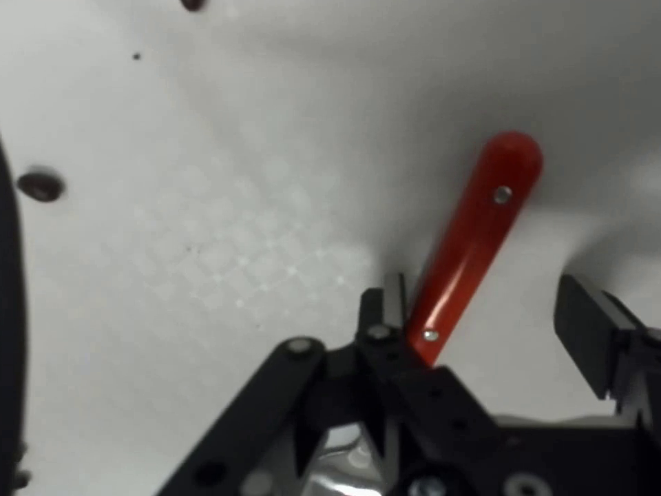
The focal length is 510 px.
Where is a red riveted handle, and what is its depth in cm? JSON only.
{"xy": [505, 174], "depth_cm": 14.1}
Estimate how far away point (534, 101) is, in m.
0.142
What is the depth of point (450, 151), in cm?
14.8
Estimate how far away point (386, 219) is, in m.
0.157
